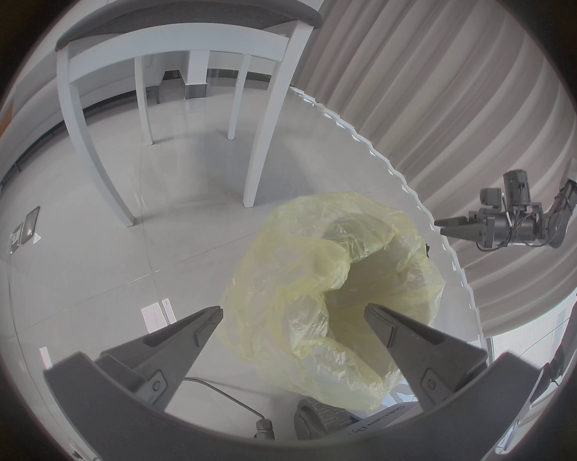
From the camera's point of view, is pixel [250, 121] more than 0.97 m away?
nope
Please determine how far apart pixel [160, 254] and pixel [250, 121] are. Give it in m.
0.776
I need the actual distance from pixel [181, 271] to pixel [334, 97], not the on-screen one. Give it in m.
1.784
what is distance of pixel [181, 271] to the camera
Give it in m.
0.304
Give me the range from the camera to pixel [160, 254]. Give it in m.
0.300
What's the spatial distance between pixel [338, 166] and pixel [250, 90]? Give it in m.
1.112
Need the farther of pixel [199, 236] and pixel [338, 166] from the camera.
pixel [338, 166]
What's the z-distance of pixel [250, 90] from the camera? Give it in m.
1.051
